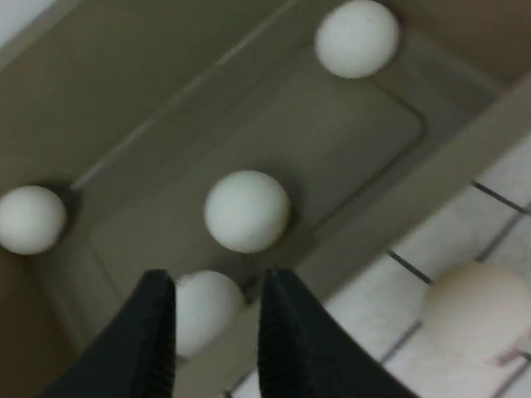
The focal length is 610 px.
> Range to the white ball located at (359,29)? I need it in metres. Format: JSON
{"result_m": 0.276}
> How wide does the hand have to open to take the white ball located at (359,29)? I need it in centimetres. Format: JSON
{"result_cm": 3.9}
